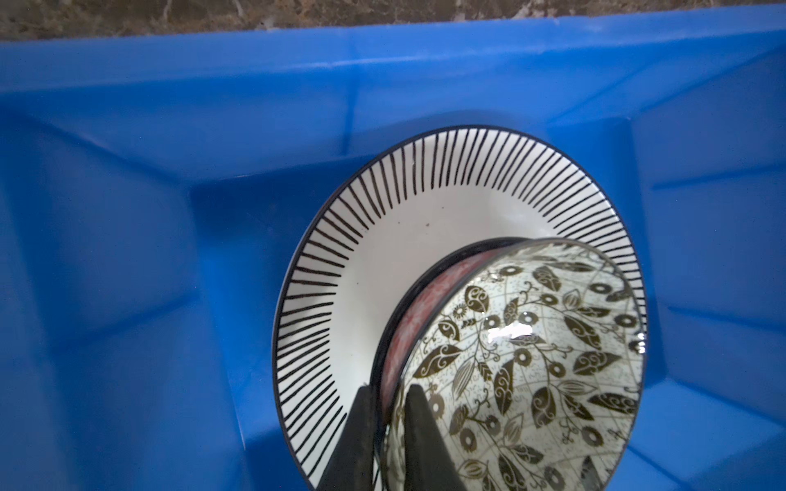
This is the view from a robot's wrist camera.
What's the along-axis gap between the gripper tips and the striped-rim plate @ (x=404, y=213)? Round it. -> 8 cm
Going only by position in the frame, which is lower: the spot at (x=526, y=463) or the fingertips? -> the spot at (x=526, y=463)
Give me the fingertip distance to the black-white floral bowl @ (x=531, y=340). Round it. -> 9 cm
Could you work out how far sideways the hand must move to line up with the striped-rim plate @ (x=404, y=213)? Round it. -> 1 cm to the right
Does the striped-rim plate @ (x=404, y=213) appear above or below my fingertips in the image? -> above
